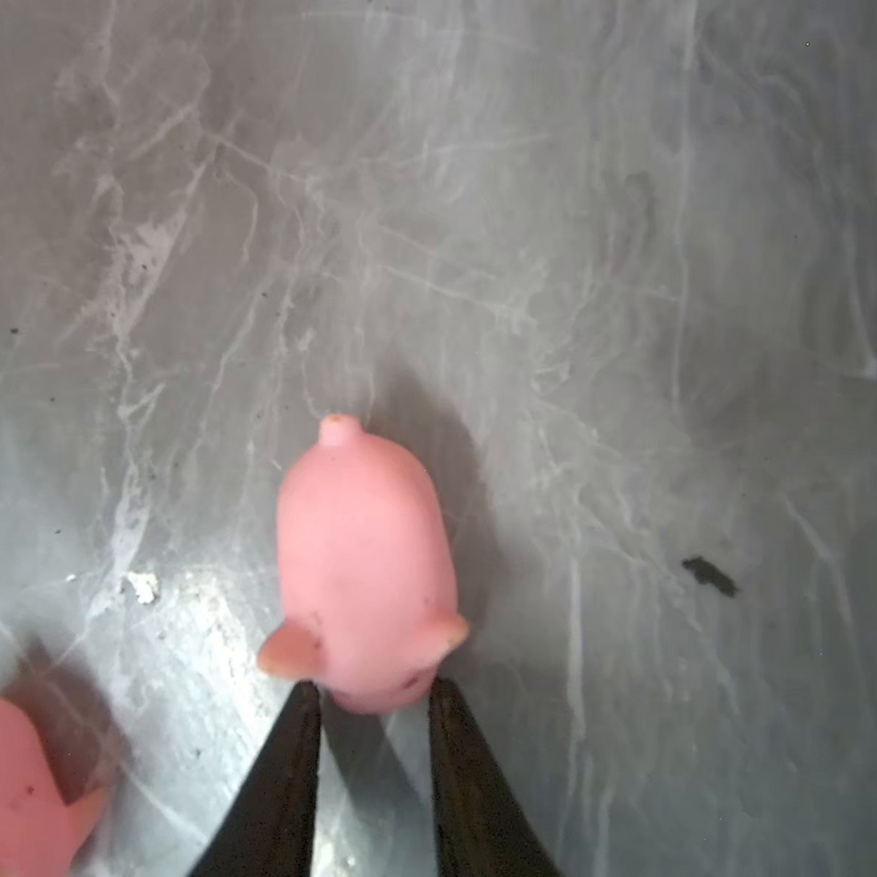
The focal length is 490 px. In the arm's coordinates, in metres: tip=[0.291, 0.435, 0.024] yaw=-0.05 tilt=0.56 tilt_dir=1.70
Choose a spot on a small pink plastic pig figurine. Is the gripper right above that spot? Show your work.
Small pink plastic pig figurine: at (371, 628)
Going straight down, the gripper lands at: (367, 705)
Offset right in the image ≈ 0.003 m
Offset up in the image ≈ 0.018 m
Image right, in the arm's axes = (cos(yaw), sin(yaw)) = (cos(-0.05), sin(-0.05)) = (0.999, -0.050)
Image up, in the arm's axes = (-sin(yaw), cos(yaw)) = (0.050, 0.999)
Move = offset right · image right + offset up · image up = 0.003 · (0.999, -0.050) + 0.018 · (0.050, 0.999) = (0.004, 0.018) m
Target = tip + move = (0.291, 0.435) + (0.004, 0.018) = (0.295, 0.453) m
Distance to move = √(0.004² + 0.018²) = 0.018 m
Lined up (within 0.02 m)? 0.018 < 0.02, so yes
